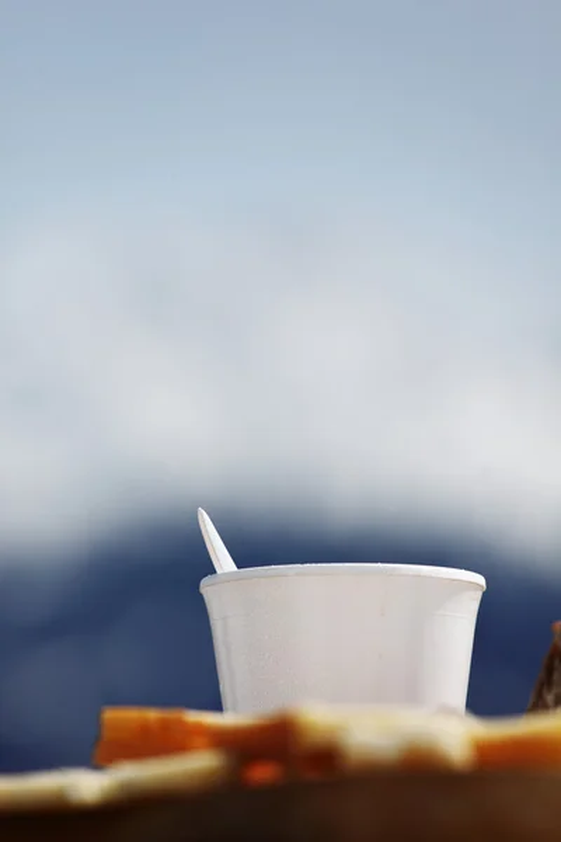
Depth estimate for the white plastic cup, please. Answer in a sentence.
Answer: The white plastic cup has a depth from the camera of 65.6cm.
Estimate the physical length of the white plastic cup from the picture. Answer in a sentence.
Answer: The real-world length of the white plastic cup comes to approximately 9.8cm.
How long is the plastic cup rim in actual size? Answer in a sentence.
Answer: Judging from the image, the plastic cup rim is about 10.4cm long.
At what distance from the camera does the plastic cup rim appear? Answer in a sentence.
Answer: Looking through the camera, the plastic cup rim is about 65.2cm away.
